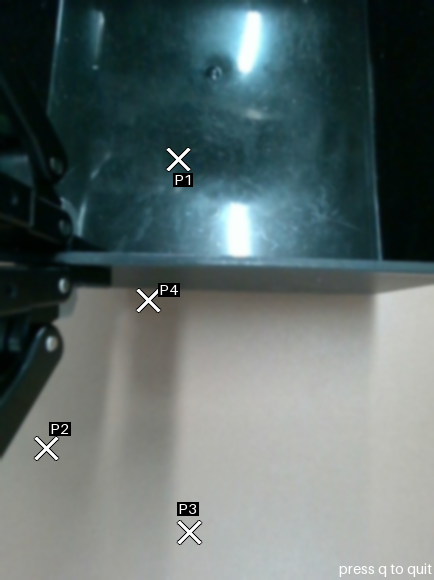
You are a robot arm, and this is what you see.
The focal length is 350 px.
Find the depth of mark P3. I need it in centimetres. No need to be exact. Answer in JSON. {"estimate_cm": 22}
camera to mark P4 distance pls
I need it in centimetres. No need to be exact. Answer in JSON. {"estimate_cm": 24}
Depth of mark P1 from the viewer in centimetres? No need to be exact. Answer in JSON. {"estimate_cm": 23}
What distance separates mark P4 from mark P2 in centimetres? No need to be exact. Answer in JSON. {"estimate_cm": 12}
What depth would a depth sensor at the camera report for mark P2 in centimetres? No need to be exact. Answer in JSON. {"estimate_cm": 24}
